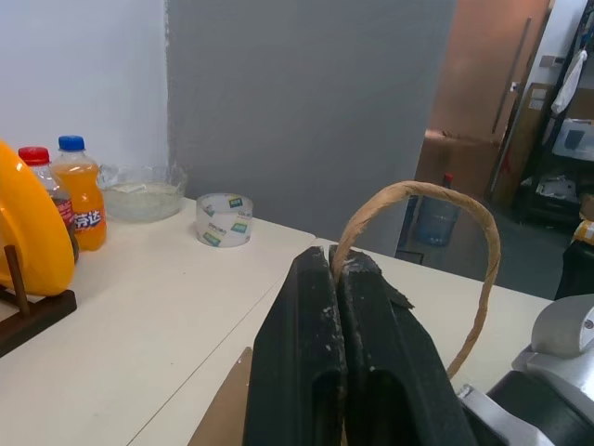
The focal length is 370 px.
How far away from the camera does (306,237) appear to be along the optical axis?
608 mm

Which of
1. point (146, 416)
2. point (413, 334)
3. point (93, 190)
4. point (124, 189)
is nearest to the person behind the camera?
point (413, 334)

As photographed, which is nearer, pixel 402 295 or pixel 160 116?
pixel 402 295

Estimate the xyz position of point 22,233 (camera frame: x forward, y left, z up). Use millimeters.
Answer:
(324, 245, -8)

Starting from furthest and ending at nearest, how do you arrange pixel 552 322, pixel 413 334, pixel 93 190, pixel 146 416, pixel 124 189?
pixel 124 189 > pixel 93 190 > pixel 146 416 > pixel 552 322 > pixel 413 334

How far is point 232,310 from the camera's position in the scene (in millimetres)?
428

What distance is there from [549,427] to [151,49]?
804 millimetres

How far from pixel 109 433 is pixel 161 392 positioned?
4.8 centimetres

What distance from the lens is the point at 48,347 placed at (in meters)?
0.356

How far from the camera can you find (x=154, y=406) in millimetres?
305

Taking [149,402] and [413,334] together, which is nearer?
[413,334]

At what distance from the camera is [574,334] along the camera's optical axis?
0.181 metres

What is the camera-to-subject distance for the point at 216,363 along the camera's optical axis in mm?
352

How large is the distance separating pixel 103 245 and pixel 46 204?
22.7cm

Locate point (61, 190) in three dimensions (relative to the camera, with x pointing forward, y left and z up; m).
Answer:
(0.441, 0.286, 0.041)

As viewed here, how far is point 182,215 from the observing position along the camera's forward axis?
645 mm

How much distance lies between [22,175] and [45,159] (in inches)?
5.56

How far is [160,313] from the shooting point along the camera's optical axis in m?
0.413

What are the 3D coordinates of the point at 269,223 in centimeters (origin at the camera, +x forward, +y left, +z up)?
(64.0, 4.8, 0.2)

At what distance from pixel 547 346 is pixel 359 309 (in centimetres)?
18.2

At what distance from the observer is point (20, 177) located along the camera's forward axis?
0.302 m

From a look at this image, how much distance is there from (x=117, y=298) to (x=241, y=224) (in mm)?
193

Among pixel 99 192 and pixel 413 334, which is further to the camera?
pixel 99 192
